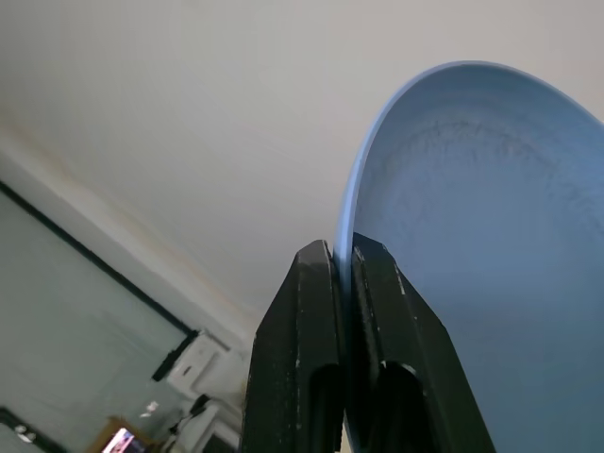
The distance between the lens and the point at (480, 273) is 13.9 centimeters.
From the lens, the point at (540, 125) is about 16.9 centimeters away.
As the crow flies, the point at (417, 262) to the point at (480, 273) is 3.0 centimeters.
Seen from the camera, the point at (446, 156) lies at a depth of 14.4 centimeters.
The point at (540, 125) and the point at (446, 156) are 6.2 centimeters apart.
